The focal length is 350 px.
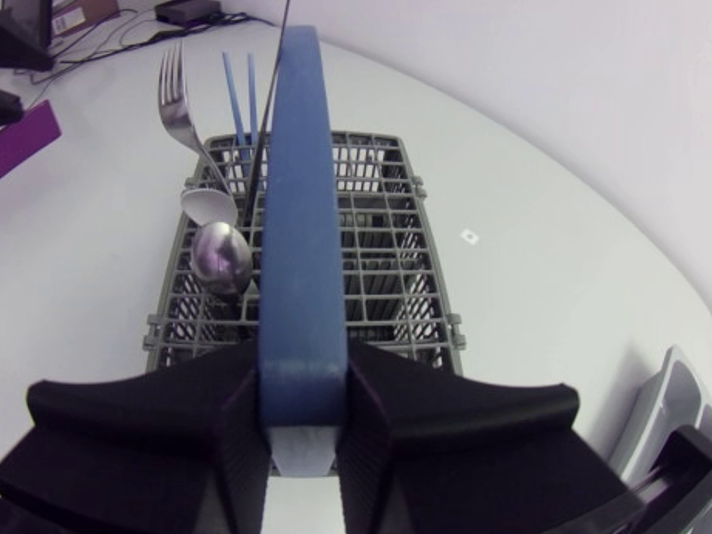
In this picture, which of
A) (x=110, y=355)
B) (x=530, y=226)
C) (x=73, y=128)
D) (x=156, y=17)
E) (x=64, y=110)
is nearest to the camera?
(x=110, y=355)

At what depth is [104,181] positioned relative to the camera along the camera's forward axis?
0.36 meters

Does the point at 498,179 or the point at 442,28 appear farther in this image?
the point at 442,28

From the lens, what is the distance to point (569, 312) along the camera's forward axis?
0.33m

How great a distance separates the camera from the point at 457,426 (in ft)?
0.14

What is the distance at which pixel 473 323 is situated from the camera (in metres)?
0.31

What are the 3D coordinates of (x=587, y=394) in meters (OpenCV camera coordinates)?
(0.233, 0.127, 0.276)

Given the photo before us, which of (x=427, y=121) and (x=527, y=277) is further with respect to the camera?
(x=427, y=121)

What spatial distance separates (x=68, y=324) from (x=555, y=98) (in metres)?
0.69

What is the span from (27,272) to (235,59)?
541 mm

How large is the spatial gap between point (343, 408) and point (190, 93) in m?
0.59

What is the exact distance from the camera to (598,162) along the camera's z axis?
443 mm

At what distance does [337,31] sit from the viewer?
62.2 centimetres

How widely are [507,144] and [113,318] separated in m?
0.56

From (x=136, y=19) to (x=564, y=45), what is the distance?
1.27m

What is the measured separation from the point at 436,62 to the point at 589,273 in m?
0.43

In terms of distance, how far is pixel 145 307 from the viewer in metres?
0.28

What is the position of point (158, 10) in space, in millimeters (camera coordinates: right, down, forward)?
(-575, -787, 727)

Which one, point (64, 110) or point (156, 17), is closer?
point (64, 110)

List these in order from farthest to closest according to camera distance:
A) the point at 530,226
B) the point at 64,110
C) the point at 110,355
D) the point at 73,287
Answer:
the point at 64,110
the point at 530,226
the point at 73,287
the point at 110,355

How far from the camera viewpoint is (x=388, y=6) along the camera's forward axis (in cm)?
51.3

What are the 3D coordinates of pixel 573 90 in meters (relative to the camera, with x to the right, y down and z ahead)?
(0.338, -0.253, 0.404)

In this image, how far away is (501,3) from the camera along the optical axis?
387mm
